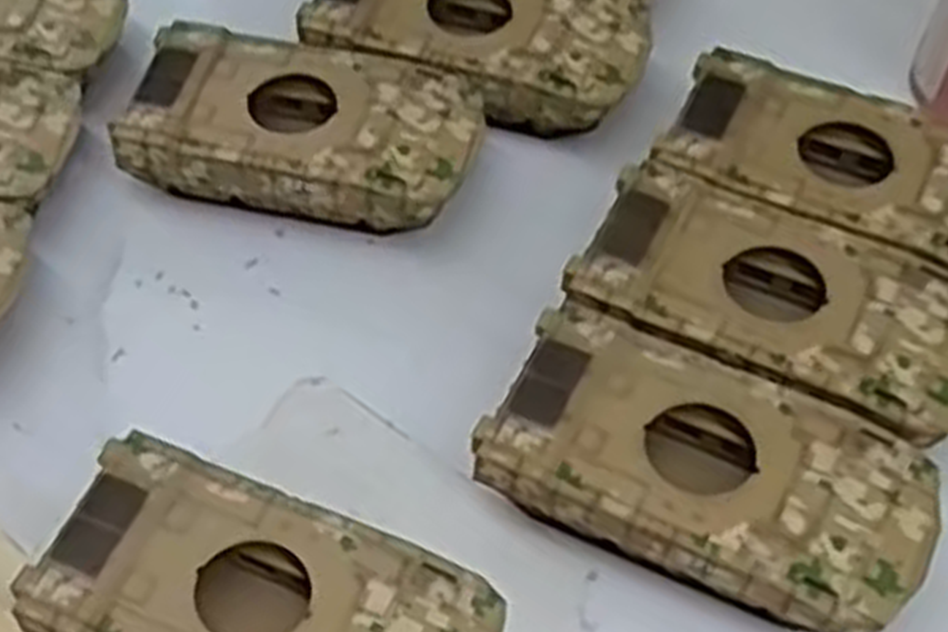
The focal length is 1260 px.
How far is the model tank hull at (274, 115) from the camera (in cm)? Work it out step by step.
Opposite edges: (132, 96), (471, 162)
Physical size ≈ 9.7 cm
Size in the image = √((471 − 132)² + (162 − 96)²) = 345 px
Distance = focal length × physical size / size in the image = 1260 × 9.7 / 345 = 35.4 cm
